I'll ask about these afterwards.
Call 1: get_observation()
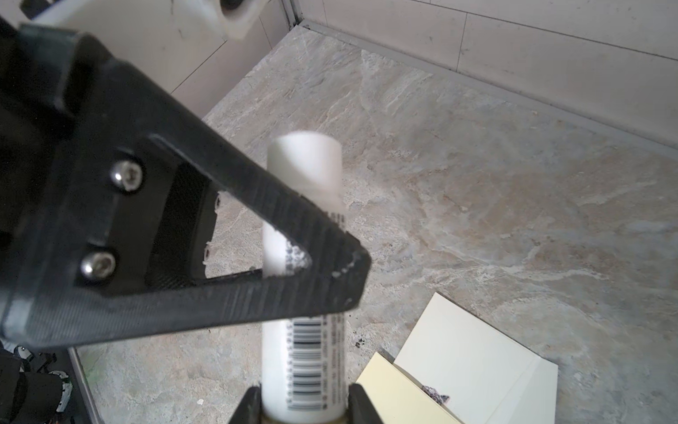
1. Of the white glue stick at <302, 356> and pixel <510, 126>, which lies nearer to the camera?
white glue stick at <302, 356>
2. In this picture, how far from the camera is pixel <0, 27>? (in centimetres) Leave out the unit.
6.0
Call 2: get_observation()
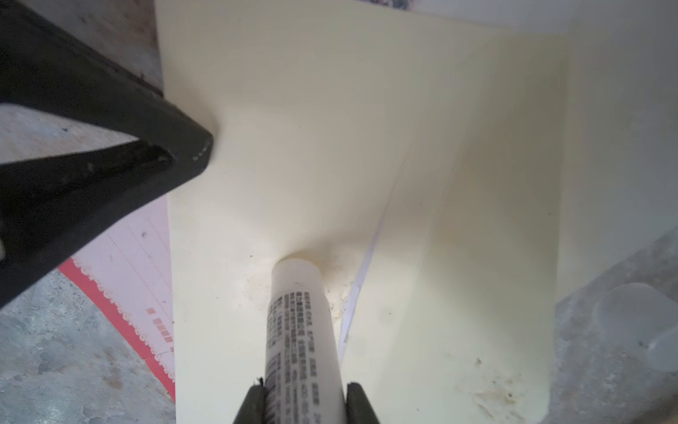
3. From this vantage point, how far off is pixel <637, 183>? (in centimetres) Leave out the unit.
13.4
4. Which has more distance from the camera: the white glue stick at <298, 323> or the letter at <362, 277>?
letter
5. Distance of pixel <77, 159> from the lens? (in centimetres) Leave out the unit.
8.1
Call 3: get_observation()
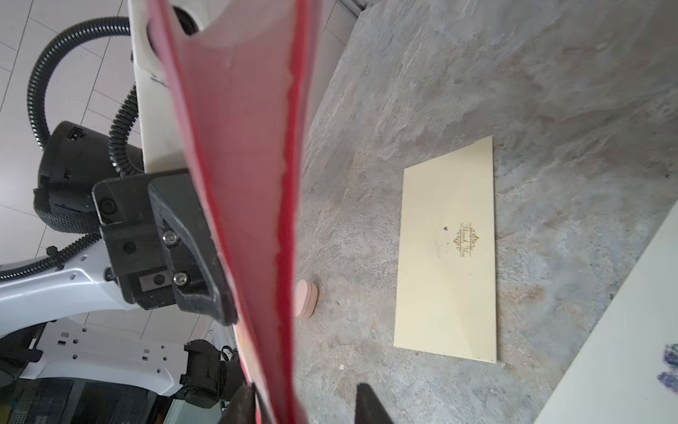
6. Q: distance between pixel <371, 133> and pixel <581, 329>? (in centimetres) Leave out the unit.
37.5
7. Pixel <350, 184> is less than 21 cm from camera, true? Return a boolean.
False
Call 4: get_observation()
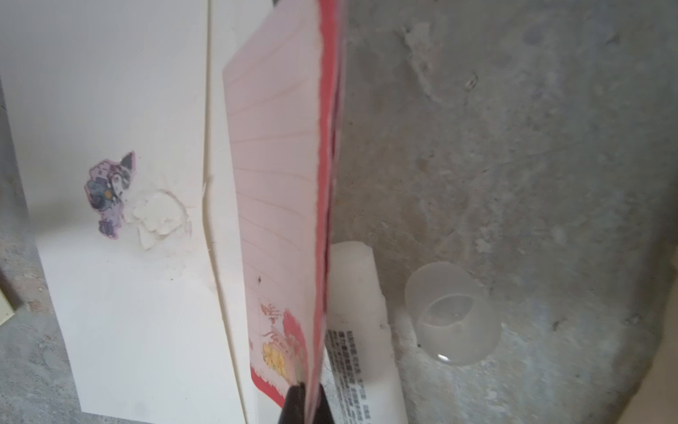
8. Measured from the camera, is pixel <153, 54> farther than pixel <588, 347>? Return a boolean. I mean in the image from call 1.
False
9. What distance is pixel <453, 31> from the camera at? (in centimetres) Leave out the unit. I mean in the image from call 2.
10.9
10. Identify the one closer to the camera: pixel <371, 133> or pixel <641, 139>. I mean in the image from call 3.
pixel <641, 139>
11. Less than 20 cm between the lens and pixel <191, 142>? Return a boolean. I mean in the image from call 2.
True
